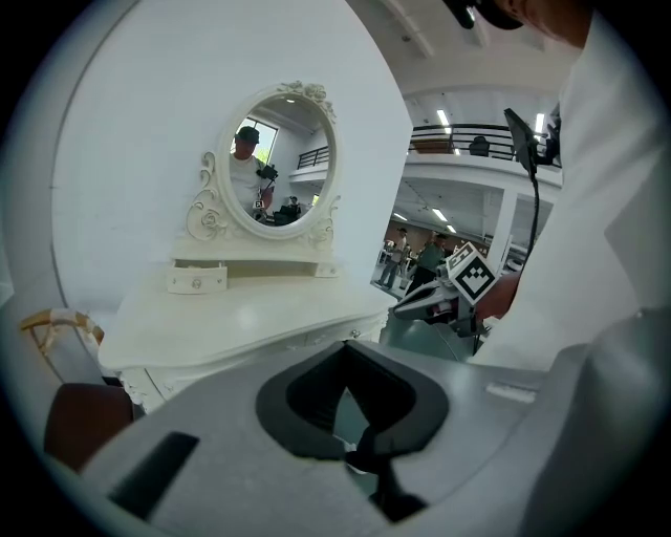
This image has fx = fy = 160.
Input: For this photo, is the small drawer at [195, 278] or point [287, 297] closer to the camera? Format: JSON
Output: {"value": "small drawer at [195, 278]"}
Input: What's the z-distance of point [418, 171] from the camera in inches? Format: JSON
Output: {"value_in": 118.7}
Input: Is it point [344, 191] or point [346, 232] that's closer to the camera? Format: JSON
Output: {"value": "point [344, 191]"}
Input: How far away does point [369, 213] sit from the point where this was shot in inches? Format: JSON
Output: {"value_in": 44.1}
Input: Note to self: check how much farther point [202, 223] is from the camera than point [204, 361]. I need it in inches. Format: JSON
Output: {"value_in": 9.1}
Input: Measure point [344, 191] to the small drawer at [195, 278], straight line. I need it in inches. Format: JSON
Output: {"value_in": 32.7}
